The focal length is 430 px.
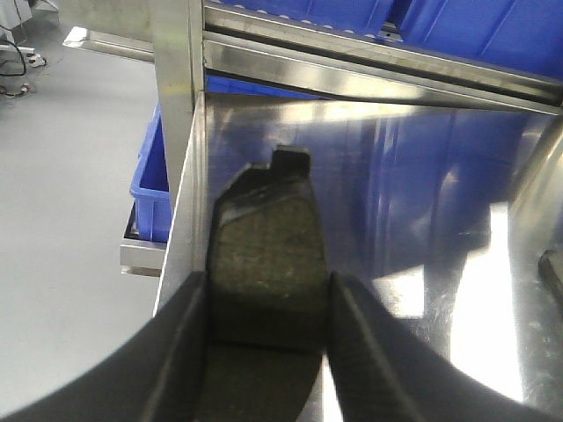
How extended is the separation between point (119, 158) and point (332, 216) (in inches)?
54.74

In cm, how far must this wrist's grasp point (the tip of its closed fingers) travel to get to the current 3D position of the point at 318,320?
1.7

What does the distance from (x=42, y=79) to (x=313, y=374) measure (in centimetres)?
224.9

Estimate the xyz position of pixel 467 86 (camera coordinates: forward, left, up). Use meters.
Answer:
(0.681, -0.305, 0.163)

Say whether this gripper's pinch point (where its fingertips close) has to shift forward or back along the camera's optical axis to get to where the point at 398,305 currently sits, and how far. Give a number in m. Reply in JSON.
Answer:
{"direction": "forward", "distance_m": 0.256}

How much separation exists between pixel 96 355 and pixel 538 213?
1062 millimetres

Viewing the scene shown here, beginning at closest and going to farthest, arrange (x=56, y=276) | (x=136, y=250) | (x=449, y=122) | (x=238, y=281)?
(x=238, y=281), (x=449, y=122), (x=136, y=250), (x=56, y=276)

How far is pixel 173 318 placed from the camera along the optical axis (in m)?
0.090

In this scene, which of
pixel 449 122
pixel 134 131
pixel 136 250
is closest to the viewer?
pixel 449 122

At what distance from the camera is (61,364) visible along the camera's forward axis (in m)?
1.097

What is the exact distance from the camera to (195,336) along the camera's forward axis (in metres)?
0.096

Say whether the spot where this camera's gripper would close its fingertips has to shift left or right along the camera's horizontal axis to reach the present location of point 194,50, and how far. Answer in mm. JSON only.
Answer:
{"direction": "left", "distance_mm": 100}

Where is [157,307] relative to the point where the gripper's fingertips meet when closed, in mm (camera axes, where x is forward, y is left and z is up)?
(230, 91, -63)

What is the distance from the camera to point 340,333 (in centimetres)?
10.3

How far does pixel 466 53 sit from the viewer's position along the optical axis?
2.278ft

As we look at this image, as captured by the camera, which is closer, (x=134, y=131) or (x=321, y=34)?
(x=321, y=34)

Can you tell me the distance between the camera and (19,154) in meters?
1.647

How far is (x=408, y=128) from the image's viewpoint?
0.590 m

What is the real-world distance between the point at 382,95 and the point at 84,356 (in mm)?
977

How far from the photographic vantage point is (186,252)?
1.299ft

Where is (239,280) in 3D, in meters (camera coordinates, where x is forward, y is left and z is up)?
(0.104, 0.008, -0.021)

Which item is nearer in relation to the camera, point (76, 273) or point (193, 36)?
point (193, 36)

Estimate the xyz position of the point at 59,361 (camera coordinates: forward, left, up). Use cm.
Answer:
(110.2, 53.2, -43.0)

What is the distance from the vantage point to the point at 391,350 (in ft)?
0.259

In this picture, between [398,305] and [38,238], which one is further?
[38,238]

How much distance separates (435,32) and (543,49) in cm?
18.0

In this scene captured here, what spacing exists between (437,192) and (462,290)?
0.135 meters
